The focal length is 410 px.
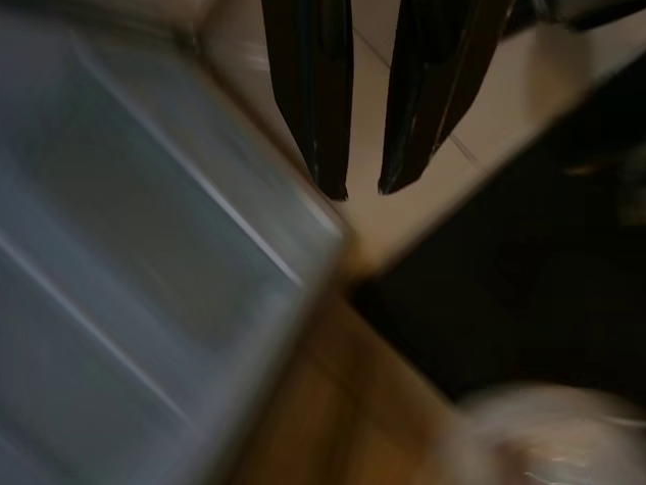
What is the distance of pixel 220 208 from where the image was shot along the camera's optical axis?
64.3cm

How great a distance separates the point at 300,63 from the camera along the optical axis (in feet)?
0.221

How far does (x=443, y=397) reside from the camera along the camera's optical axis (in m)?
0.884

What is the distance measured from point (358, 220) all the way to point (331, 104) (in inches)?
29.77

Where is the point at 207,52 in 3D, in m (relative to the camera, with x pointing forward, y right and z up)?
(0.809, -0.230, 0.379)

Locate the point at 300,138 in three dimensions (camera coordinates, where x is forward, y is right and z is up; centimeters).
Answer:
(8.0, -0.4, 2.0)

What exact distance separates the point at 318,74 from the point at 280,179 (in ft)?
2.373

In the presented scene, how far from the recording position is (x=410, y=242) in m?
0.811

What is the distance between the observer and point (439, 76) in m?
0.068

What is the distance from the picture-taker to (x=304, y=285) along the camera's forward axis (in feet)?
2.092

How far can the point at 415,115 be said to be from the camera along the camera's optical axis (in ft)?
0.245

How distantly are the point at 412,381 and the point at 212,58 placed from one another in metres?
0.799

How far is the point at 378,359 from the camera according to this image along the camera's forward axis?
2.952ft

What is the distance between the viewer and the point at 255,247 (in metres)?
0.659

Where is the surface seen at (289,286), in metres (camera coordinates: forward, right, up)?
(0.651, -0.054, -0.071)
